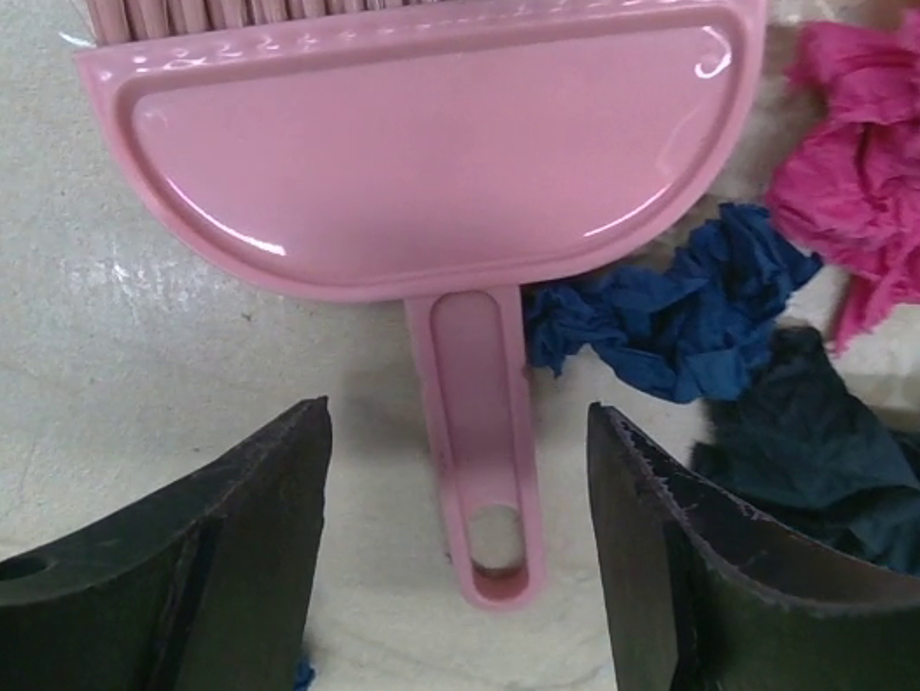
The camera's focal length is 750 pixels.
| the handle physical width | 22 millimetres. |
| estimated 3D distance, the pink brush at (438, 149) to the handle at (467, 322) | 35 millimetres. |
